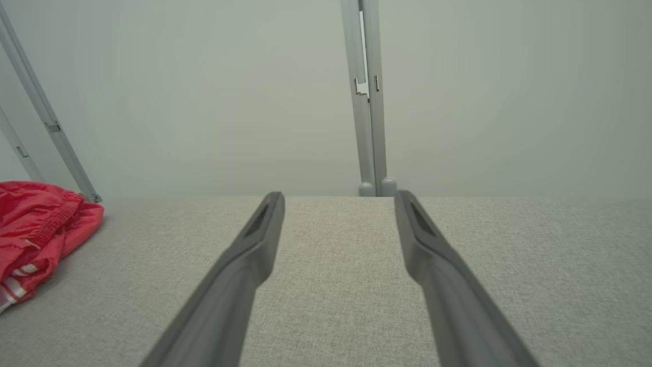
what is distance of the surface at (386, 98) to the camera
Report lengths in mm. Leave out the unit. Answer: 610
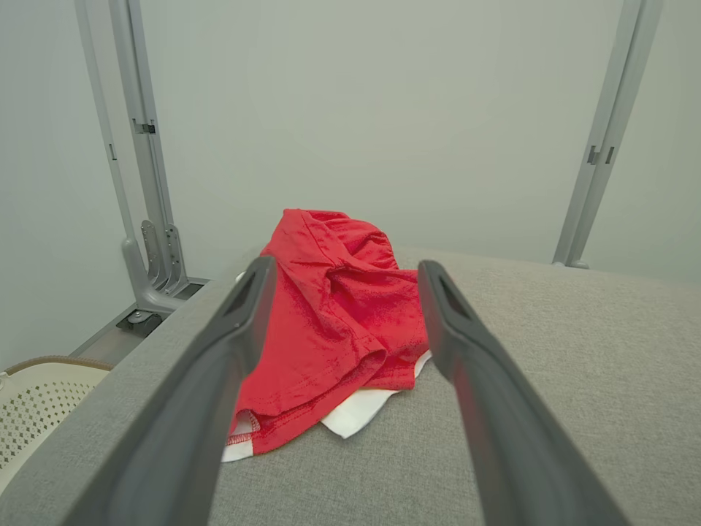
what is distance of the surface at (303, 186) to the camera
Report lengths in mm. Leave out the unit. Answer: 784
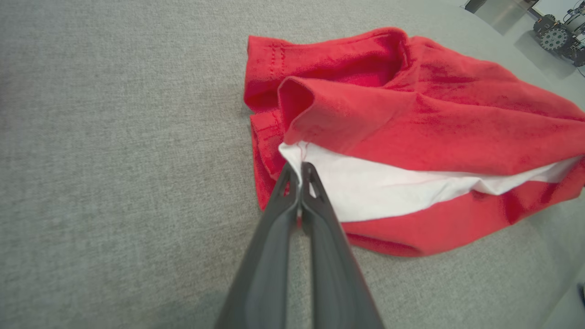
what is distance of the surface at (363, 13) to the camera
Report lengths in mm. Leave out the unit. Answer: 249
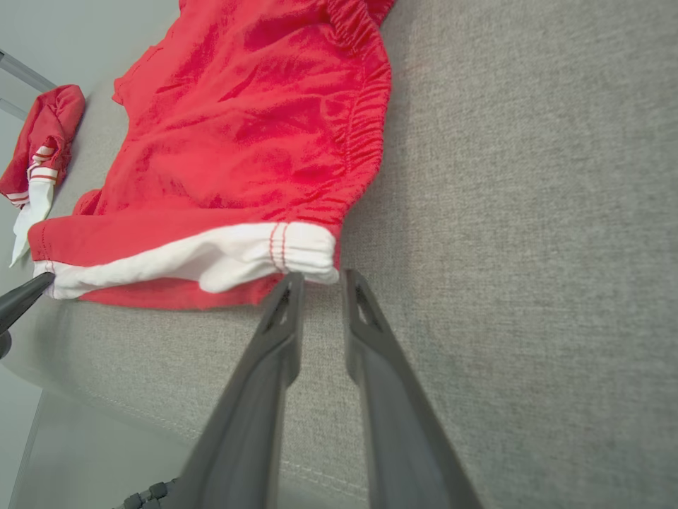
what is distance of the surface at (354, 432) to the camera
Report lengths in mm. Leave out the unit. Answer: 129
